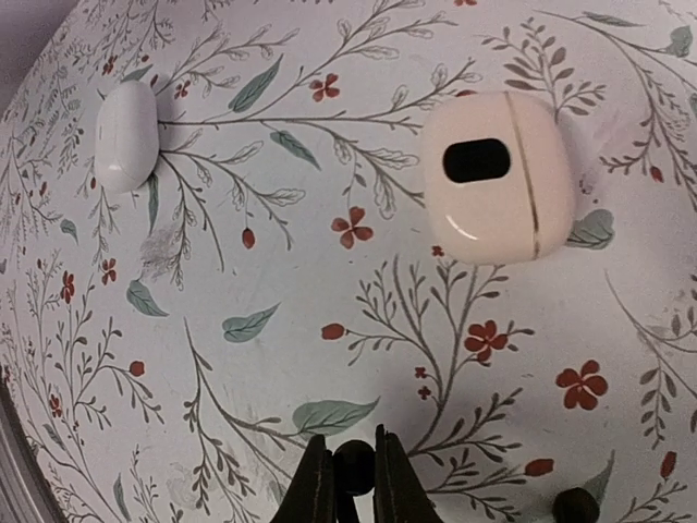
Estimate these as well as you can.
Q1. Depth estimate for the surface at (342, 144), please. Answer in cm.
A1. 13.4 centimeters.

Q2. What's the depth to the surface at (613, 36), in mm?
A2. 106 millimeters.

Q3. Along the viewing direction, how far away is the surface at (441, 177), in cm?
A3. 9.7 centimeters.

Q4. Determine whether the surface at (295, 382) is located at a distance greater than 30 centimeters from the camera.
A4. No.

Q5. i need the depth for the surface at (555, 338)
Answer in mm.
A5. 100 millimeters.

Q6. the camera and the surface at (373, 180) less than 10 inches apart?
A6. Yes.

